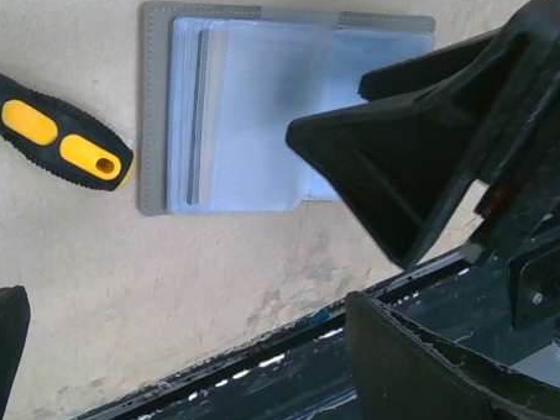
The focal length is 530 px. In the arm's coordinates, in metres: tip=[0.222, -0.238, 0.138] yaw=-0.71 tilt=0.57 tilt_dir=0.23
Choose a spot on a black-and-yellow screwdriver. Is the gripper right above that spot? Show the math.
Black-and-yellow screwdriver: pixel (52, 131)
Spot straight below the gripper: (110, 186)
Gap right in the image ~ -0.023 m
Gap up in the image ~ 0.028 m
Image right, in the arm's axes = (cos(yaw), sin(yaw)) = (cos(-0.71), sin(-0.71)) = (0.758, -0.652)
Image up, in the arm's axes = (-sin(yaw), cos(yaw)) = (0.652, 0.758)
Move = gap right * image right + gap up * image up = -0.023 * (0.758, -0.652) + 0.028 * (0.652, 0.758) = (0.001, 0.036) m
Target = tip + move = (0.222, -0.238) + (0.001, 0.036) = (0.223, -0.202) m
Length of the move = sqrt(0.001**2 + 0.036**2) = 0.036 m
Lined up (within 0.02 m)? 0.036 >= 0.02, so no
